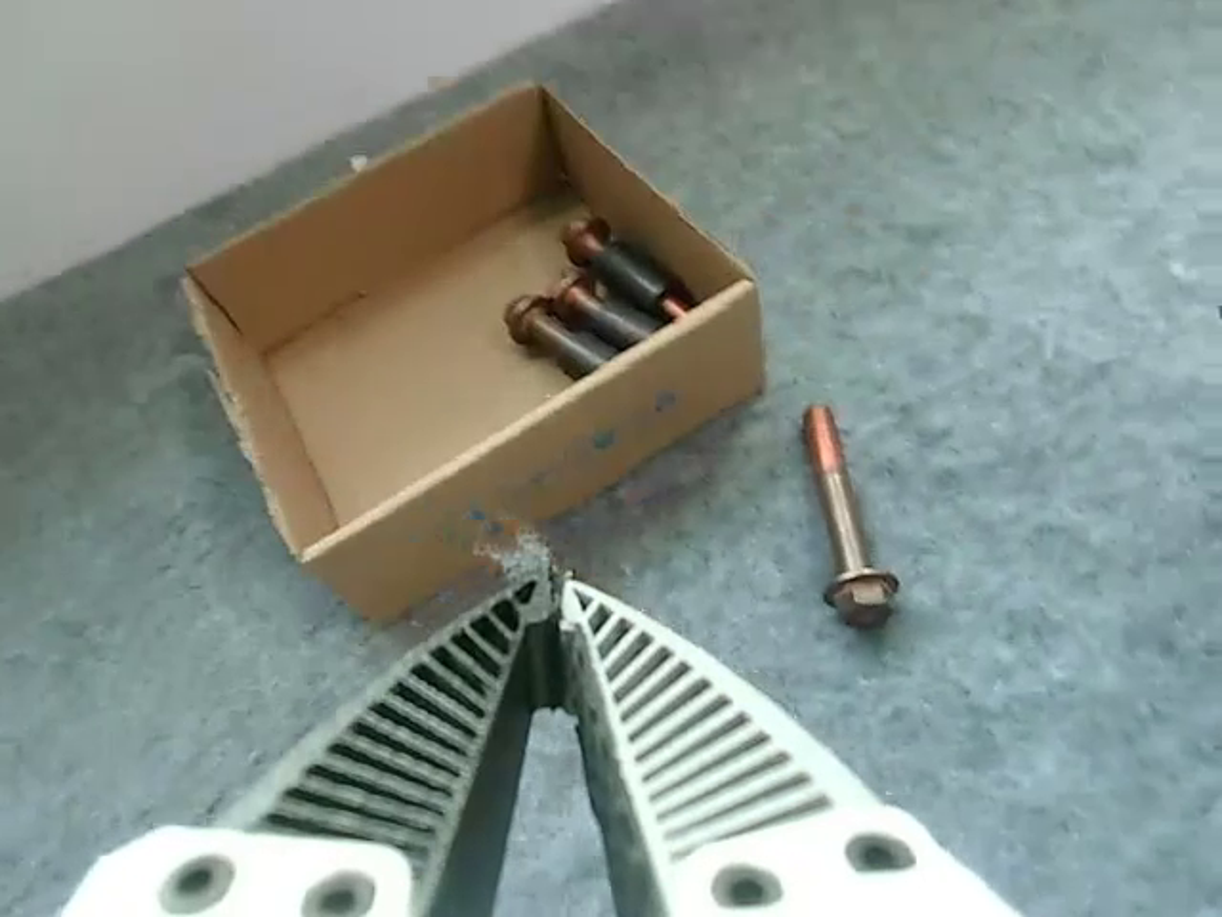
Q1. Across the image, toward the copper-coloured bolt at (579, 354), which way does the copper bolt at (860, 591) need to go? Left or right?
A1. left

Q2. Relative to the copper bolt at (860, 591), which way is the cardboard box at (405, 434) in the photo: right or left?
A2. left

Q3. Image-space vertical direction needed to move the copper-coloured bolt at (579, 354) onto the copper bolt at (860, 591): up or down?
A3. down

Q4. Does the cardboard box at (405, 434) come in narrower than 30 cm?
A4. yes

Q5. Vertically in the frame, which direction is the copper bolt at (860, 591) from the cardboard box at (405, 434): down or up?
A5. down

